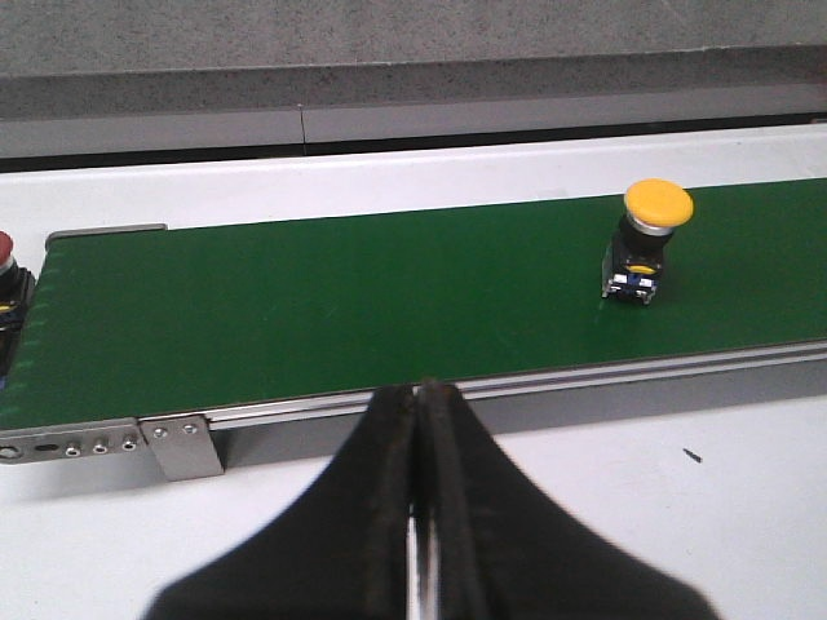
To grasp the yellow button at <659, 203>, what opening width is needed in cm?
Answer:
3.6 centimeters.
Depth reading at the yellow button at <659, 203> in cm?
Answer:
36.7 centimeters.
